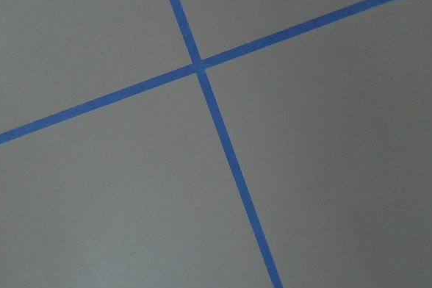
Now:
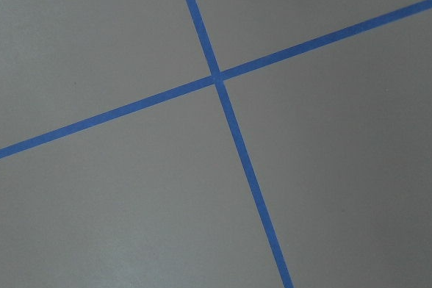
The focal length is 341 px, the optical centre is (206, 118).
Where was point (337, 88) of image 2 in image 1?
[321, 75]
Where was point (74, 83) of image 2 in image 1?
[46, 74]
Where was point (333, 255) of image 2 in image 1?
[319, 245]
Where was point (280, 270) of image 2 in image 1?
[266, 263]
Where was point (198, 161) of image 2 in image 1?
[179, 153]
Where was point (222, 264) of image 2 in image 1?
[207, 260]
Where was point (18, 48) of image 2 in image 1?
out of view
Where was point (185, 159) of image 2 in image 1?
[166, 151]
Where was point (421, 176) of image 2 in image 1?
[405, 163]
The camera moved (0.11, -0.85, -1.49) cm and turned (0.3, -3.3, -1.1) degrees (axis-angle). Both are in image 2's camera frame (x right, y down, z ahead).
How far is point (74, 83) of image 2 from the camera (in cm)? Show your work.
Match in image 1: (46, 74)
Lens distortion: small
With the camera's turn undone = (46, 74) rotated by (-0.3, 3.3, 1.1) degrees = (70, 74)
Shift in y = 74 - 83 = -9 px, too small to triangulate
Depth by eye ~ 38.3 cm
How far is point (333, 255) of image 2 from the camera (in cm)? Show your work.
Match in image 1: (319, 245)
Lens distortion: small
With the camera's turn undone = (319, 245) rotated by (-0.3, 3.3, 1.1) degrees = (339, 252)
Shift in x = 339 - 333 = 6 px, too small to triangulate
Depth by eye ~ 38.5 cm
